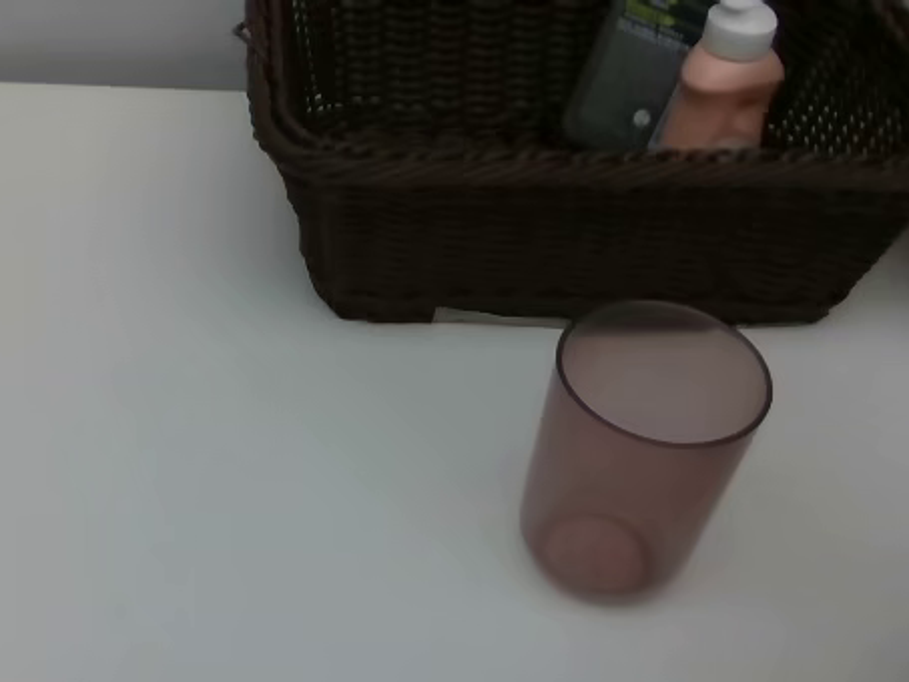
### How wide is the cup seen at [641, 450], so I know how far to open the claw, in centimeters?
Probably around 6.4 cm.

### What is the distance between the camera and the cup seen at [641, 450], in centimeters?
Depth: 37.7 cm.

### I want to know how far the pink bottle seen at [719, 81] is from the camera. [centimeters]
The camera is 49.3 cm from the pink bottle seen at [719, 81].

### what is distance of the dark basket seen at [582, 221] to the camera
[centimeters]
48.2 cm.

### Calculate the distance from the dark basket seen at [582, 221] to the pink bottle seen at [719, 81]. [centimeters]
Around 8.2 cm, point to point.

